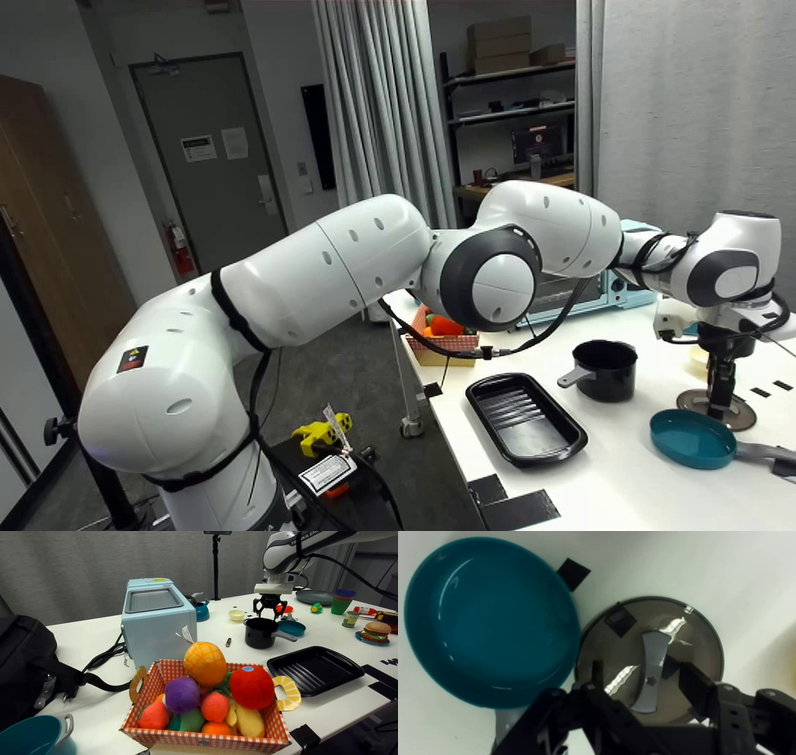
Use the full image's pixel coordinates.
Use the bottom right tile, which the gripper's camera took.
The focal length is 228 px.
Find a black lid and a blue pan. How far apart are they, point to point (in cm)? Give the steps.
Black lid: pixel (612, 652), depth ≈ 17.2 cm
Blue pan: pixel (497, 622), depth ≈ 16.9 cm
Difference across the image ≈ 8.8 cm
Depth difference = 17.2 - 16.9 = 0.3 cm
Straight-line distance = √(difference across the image² + depth difference²) = √(8.8² + 0.3²) = 8.8 cm
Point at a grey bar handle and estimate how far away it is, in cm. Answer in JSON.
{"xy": [654, 655], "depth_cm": 17.0}
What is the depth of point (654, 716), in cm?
18.7
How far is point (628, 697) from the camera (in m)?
0.18
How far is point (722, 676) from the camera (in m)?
0.18
